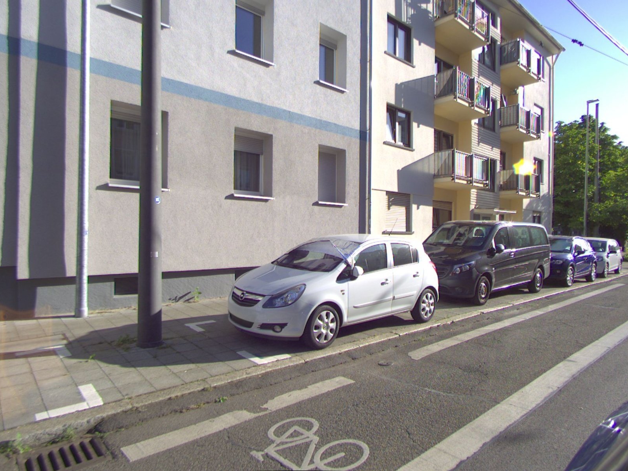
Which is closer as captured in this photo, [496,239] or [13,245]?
[13,245]

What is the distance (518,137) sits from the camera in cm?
1954

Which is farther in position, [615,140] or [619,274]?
[615,140]

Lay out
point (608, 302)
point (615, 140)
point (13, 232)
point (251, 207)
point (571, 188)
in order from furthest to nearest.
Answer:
point (615, 140) > point (571, 188) > point (608, 302) > point (251, 207) > point (13, 232)

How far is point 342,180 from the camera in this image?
11.0 m

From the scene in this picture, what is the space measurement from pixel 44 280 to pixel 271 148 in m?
5.27

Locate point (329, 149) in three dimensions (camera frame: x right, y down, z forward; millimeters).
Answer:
(414, -2320, 10880)

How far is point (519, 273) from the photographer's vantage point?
985 centimetres

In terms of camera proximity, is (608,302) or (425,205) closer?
(608,302)

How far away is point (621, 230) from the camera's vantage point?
117 ft

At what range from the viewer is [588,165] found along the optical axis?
28173 mm

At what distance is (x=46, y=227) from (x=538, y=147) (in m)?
22.2

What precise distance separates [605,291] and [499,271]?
409 cm

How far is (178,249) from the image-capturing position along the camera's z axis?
25.0ft

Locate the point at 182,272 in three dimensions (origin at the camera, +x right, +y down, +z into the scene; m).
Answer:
(-2.67, 0.71, 7.80)

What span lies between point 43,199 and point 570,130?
32.1 metres

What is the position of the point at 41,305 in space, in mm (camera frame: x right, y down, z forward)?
(-4447, 1106, 6196)

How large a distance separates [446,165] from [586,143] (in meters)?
21.0

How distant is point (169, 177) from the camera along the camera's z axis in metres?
7.48

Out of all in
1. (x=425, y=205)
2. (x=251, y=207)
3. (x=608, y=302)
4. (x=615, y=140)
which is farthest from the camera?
(x=615, y=140)

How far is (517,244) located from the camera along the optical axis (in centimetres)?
986

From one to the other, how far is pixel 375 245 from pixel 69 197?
16.9 ft

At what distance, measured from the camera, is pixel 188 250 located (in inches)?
305
